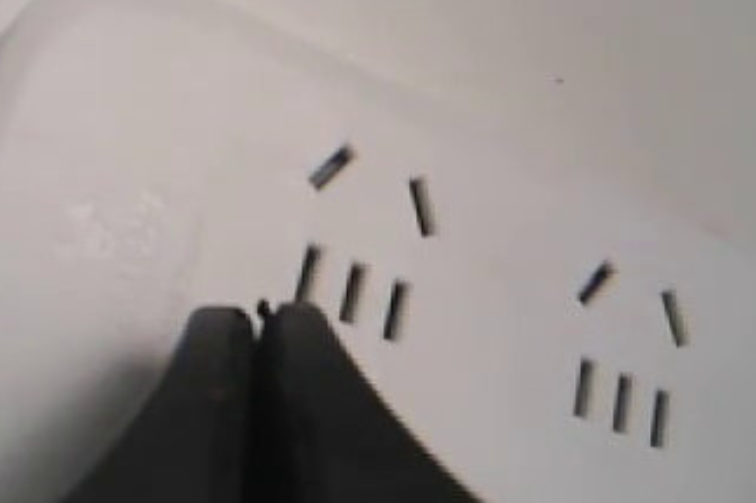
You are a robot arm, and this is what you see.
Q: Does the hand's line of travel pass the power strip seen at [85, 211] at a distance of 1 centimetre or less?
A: no
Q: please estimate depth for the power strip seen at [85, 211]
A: About 13.8 centimetres from the camera.
